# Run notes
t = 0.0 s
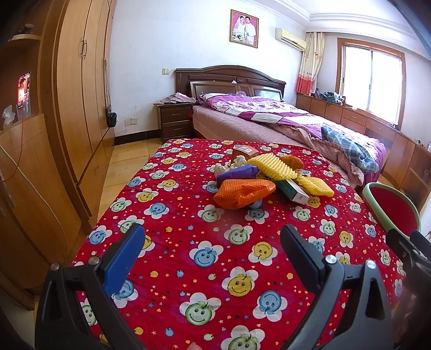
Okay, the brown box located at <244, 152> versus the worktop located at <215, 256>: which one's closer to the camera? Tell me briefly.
It looks like the worktop is nearer.
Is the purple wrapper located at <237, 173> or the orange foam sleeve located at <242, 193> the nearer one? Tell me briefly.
The orange foam sleeve sits closer.
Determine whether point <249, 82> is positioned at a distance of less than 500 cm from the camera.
yes
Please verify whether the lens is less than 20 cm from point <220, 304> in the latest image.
yes
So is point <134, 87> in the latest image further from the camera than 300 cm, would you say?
no
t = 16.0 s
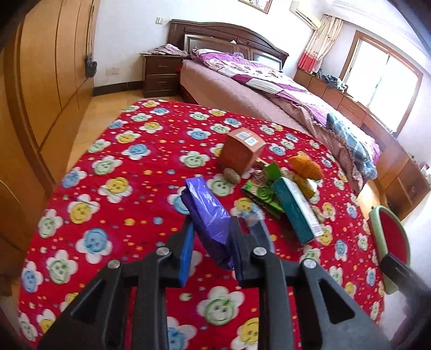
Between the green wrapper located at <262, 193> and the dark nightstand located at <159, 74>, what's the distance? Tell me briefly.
Approximately 183 cm.
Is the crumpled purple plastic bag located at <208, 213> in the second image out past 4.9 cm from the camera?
yes
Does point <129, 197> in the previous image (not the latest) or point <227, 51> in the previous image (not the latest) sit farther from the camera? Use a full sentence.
Point <227, 51> in the previous image (not the latest) is further away.
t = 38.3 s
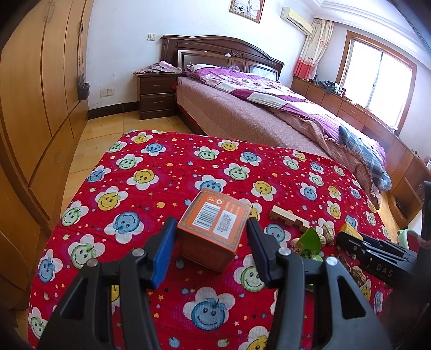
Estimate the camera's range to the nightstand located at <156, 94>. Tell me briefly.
It's roughly 152 cm from the lens.
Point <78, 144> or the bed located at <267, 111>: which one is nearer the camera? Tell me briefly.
The bed located at <267, 111> is closest.
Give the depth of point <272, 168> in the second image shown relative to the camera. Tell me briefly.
About 22 cm from the camera.
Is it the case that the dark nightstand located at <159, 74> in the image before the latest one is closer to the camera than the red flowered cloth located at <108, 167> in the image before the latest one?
no
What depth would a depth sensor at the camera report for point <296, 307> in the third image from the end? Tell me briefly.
About 12 cm from the camera.
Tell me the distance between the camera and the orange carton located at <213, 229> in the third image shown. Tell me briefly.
Maybe 11 cm.
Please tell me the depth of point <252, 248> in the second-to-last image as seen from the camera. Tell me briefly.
8 cm from the camera.
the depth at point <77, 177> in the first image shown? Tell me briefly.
Around 65 cm.
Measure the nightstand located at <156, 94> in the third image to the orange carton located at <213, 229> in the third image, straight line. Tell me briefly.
~179 cm
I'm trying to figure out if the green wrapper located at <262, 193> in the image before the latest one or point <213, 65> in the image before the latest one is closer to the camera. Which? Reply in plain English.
The green wrapper located at <262, 193> in the image before the latest one, by the look of it.
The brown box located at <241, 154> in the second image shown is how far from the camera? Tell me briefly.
Looks like 21 cm.
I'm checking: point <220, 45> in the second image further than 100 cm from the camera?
yes
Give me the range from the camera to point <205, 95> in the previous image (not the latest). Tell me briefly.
That's 120 cm.
